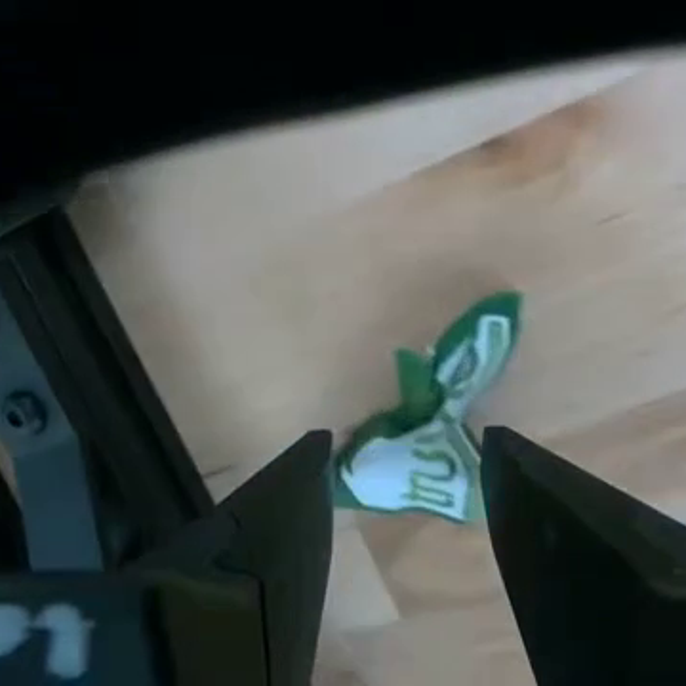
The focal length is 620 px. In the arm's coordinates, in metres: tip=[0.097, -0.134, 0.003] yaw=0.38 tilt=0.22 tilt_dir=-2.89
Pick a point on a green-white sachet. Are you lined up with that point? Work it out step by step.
Green-white sachet: pixel (410, 454)
Spot straight below the gripper: (422, 431)
Offset right in the image ~ -0.002 m
Offset up in the image ~ -0.005 m
Image right, in the arm's axes = (cos(yaw), sin(yaw)) = (cos(0.38), sin(0.38)) = (0.929, 0.371)
Image up, in the arm's axes = (-sin(yaw), cos(yaw)) = (-0.371, 0.929)
Move = offset right * image right + offset up * image up = -0.002 * (0.929, 0.371) + (-0.005) * (-0.371, 0.929) = (0.000, -0.005) m
New position = tip + move = (0.097, -0.134) + (0.000, -0.005) = (0.097, -0.139) m
Distance to move = sqrt(0.000**2 + (-0.005)**2) = 0.005 m
Lined up (within 0.02 m)? 0.005 < 0.02, so yes
